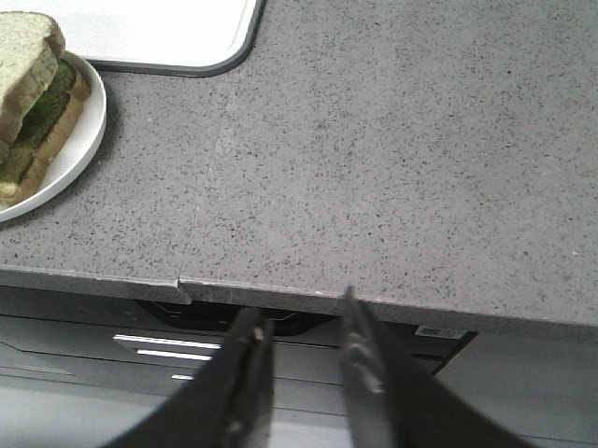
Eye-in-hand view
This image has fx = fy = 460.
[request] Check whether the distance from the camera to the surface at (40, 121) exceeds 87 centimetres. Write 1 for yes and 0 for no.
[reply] 0
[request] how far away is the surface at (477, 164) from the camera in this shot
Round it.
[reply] approximately 35 centimetres
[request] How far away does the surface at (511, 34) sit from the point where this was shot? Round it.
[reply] approximately 42 centimetres
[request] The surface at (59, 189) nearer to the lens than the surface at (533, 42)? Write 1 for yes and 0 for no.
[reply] 1
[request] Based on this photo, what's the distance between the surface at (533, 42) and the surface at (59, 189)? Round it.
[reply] approximately 41 centimetres
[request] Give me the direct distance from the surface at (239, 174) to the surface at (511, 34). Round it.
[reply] approximately 28 centimetres
